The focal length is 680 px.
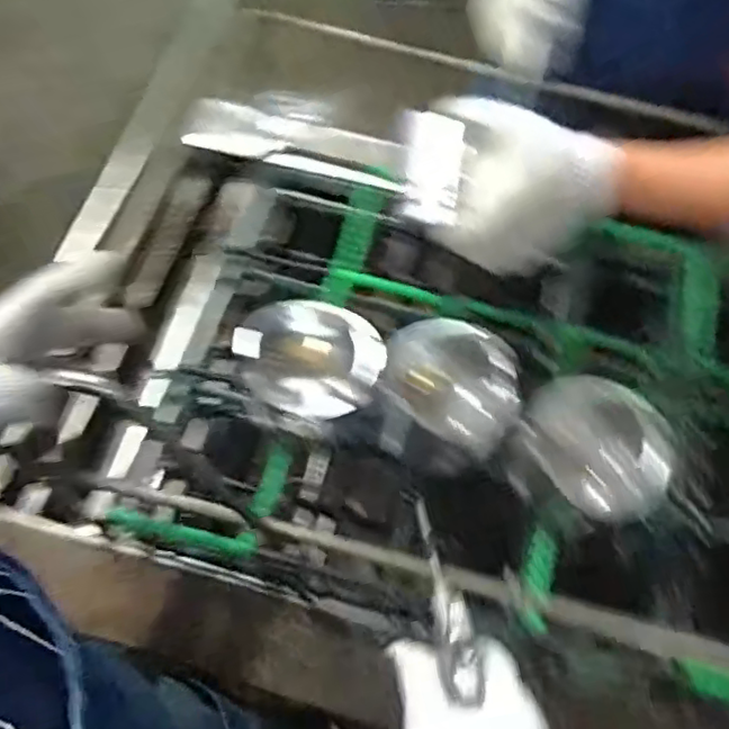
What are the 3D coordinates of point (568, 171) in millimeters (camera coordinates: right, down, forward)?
(173, -163, 579)

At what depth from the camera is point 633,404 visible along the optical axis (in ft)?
2.020

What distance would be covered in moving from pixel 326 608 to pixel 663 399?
422 millimetres

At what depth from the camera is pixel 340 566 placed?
27.41 inches

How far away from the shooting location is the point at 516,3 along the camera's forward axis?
65.0 cm

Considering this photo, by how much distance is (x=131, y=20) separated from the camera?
7.143 feet

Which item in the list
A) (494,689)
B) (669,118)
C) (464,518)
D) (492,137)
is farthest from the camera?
(464,518)

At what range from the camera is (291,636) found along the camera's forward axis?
650mm

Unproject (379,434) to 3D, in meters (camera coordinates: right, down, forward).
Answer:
(0.015, 0.068, 0.662)

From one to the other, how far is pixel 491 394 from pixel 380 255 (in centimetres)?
31.3

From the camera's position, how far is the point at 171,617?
2.147ft

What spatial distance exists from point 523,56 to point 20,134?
199.3cm

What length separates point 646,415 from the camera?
616mm

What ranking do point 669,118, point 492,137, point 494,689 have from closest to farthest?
point 494,689, point 492,137, point 669,118

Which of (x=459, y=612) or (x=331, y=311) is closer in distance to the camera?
(x=459, y=612)

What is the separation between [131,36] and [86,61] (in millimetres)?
178

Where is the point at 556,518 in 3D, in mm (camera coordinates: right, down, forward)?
(175, 140, 623)

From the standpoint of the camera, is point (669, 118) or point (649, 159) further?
point (669, 118)

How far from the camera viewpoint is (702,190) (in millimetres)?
607

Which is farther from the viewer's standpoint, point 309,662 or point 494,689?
point 309,662

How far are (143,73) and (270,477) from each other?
2.082 m

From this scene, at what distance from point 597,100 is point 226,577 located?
0.600 m

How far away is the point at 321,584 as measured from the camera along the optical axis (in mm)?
683
